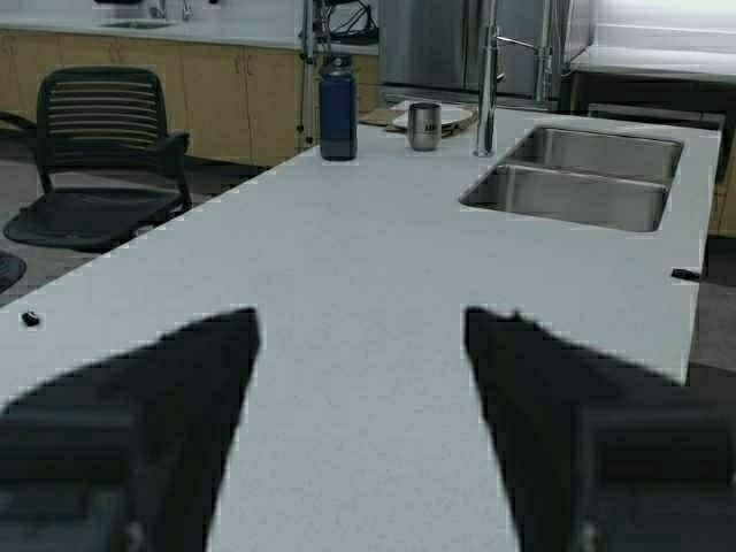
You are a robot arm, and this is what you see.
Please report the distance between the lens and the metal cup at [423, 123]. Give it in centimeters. 174.3 cm.
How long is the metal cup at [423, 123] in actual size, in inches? 4.3 in.
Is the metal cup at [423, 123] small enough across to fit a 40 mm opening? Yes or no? No.
